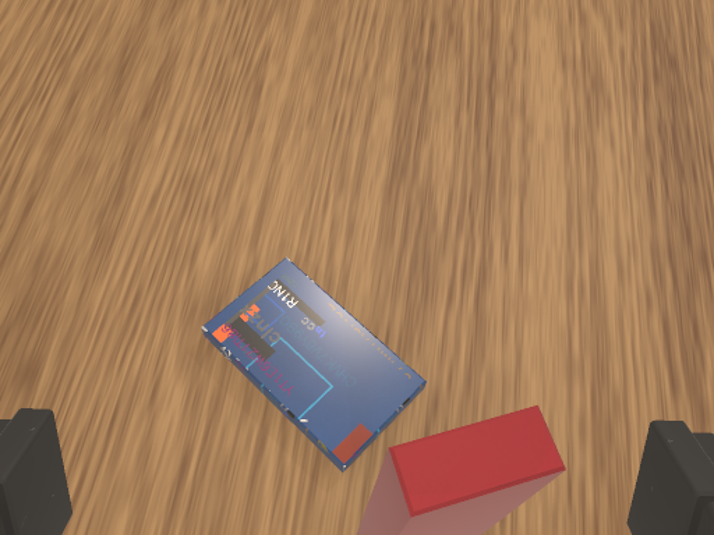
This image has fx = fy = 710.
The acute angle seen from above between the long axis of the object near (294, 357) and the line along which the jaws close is 43°.
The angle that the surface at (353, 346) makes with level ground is 0°.
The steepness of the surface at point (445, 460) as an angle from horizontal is 0°.
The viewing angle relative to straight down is 30°.
